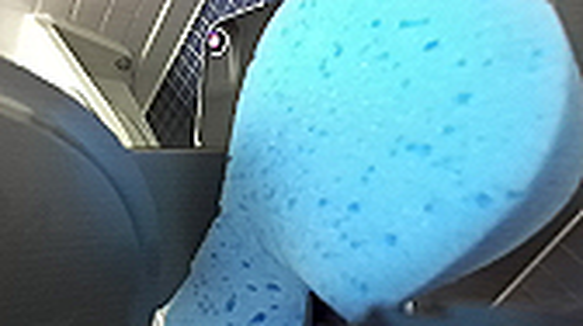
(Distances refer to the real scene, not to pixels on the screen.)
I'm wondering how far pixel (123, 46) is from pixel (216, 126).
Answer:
23.0 in
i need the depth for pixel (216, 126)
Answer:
22.9 in
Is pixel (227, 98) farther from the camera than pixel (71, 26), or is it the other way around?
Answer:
pixel (71, 26)
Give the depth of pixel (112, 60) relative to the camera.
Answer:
36.1 in
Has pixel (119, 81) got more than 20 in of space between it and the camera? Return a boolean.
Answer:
true
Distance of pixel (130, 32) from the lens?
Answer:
35.9 in
